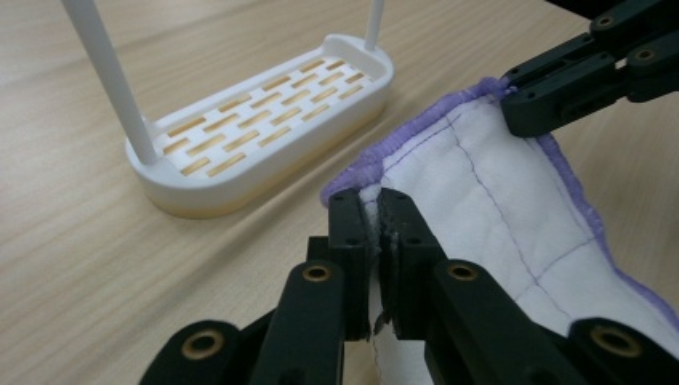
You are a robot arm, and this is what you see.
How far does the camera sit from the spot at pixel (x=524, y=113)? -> 5.3 in
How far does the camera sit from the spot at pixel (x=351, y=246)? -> 3.0 in
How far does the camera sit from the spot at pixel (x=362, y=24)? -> 11.9 in
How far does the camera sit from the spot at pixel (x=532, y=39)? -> 12.8 in
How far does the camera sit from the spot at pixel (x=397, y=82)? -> 10.1 in
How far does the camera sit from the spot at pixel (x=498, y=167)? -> 5.5 in
